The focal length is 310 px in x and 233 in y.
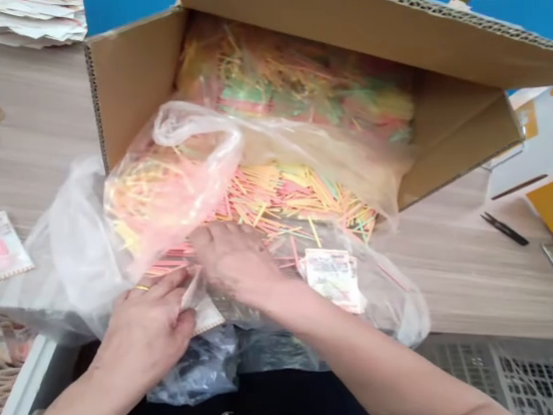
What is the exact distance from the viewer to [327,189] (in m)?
0.490

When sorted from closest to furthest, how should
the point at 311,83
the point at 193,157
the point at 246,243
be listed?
the point at 246,243 < the point at 193,157 < the point at 311,83

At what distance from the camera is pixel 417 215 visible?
1.977ft

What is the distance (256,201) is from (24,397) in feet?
1.375

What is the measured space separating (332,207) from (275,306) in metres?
0.246

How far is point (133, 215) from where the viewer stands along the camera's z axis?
362mm

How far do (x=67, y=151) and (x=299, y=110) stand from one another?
34.0cm

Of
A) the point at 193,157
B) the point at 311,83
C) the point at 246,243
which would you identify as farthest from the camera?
the point at 311,83

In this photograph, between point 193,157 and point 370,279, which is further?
point 370,279

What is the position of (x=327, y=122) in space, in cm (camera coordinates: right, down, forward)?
(7.4, -16.8, 47.3)

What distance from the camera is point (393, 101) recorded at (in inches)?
20.96

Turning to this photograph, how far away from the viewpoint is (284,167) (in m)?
0.481

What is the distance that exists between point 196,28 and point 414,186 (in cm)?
40.6

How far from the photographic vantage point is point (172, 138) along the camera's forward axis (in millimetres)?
309

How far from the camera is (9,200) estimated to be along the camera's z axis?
1.164ft

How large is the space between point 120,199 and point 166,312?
0.186 metres

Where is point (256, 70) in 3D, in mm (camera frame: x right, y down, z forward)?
(-28, -243, 417)

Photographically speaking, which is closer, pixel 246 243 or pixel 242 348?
pixel 246 243

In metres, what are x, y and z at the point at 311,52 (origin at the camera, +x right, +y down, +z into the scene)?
(0.048, -0.293, 0.450)

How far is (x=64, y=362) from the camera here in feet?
1.281

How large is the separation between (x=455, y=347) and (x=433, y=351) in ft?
0.311

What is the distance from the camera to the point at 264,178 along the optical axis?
1.417 ft

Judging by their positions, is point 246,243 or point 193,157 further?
point 193,157
